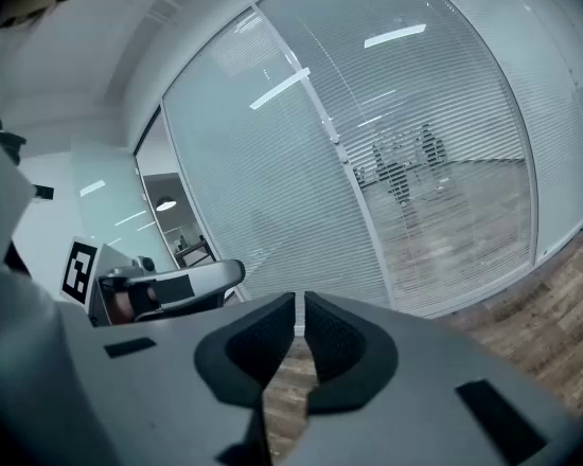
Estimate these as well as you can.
Which one is closer up, the spot at pixel <387, 275> or the knob located at <335, 138>?

knob located at <335, 138>

I'd like to know the distance between the knob located at <335, 138> and the spot at pixel <272, 247>. I need it in inches. Just the number.

29.2

Calculate the distance from the spot at pixel <179, 159> to the spot at pixel <153, 158>. I need it in inches. Just the number.

67.9

Let me know the depth of the spot at pixel <153, 158>. I need it in inches. Just the number.

78.8

Find the depth of the spot at pixel <169, 137>. I need it in inches. Just the number.

42.1

From the camera, how far is the spot at pixel <254, 260> in inches? Just the number.

45.3

Need depth of the spot at pixel <272, 247> from the camera. I need it in inches. Just the number.

41.4

How far is the spot at pixel <179, 159> from where the picture was taken in inches? Just the number.

43.5

